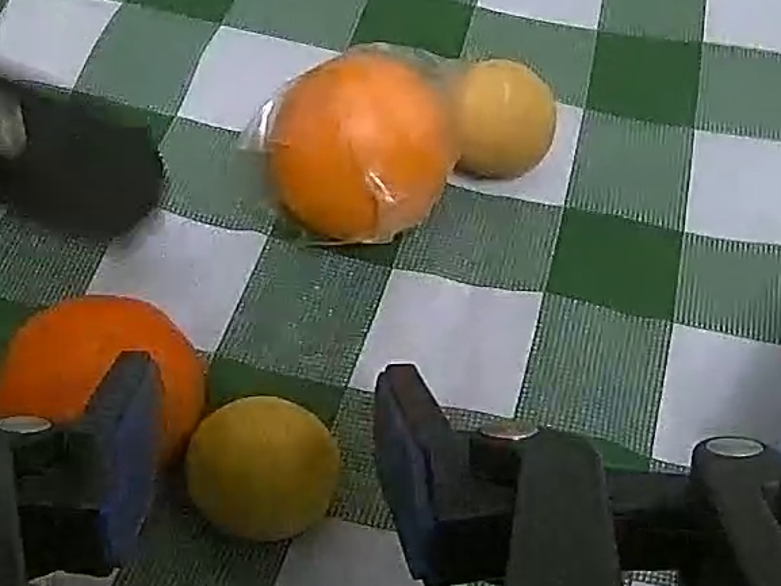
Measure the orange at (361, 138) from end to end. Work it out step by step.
True size ≈ 3.9 cm
Edges: (361, 52), (361, 241)
Size in pixels = 241 - 52 = 189 px
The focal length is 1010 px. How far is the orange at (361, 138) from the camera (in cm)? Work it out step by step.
Distance = focal length × true size / size in pixels = 1010 × 3.9 / 189 = 20.8 cm
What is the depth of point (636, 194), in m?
0.22
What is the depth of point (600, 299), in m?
0.20
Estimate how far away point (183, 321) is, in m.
0.21
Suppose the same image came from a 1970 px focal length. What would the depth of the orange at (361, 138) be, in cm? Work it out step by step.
Distance = focal length × true size / size in pixels = 1970 × 3.9 / 189 = 40.7 cm
